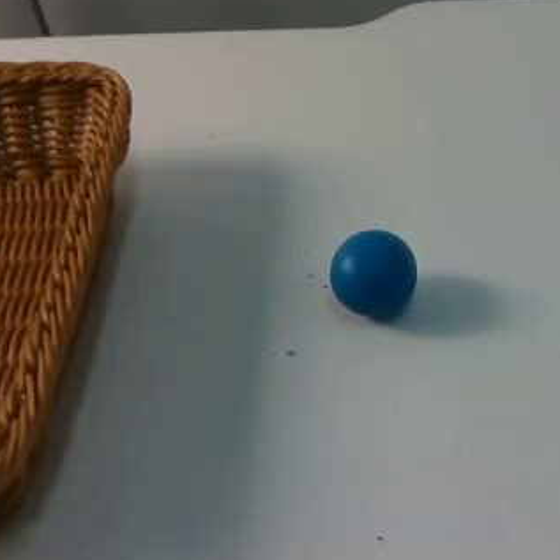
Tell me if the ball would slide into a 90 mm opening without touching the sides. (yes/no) Yes
